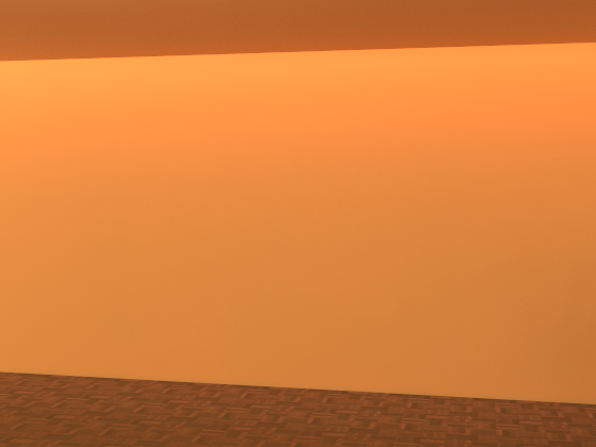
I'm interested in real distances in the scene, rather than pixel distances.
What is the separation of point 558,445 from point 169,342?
2.14 meters

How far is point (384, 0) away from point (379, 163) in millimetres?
1700

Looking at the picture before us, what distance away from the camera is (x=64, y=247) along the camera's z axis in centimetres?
523

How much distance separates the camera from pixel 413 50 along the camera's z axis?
4.83m

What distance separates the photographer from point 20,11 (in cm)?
340

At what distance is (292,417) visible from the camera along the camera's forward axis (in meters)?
4.39

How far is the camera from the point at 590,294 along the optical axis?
4724mm

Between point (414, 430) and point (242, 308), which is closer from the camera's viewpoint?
point (414, 430)

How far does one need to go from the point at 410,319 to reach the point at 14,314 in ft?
7.32

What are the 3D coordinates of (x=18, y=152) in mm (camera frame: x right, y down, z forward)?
(-1579, -400, 5258)

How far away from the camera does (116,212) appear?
5.17 m

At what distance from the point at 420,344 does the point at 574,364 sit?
751 millimetres

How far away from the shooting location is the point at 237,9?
3.39 m

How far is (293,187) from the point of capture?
498 centimetres

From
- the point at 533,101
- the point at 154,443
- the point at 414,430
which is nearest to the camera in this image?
the point at 154,443

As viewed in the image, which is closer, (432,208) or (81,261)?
(432,208)

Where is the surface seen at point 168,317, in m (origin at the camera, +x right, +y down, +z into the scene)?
(-0.71, 0.52, 5.13)

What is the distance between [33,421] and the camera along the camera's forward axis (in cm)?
423

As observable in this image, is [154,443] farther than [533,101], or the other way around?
[533,101]

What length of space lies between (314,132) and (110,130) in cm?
114

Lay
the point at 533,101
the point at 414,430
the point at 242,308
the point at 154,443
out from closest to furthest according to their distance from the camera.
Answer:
the point at 154,443, the point at 414,430, the point at 533,101, the point at 242,308

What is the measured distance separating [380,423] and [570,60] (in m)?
1.99

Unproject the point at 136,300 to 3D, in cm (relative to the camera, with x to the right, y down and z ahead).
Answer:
(-89, 43, 516)
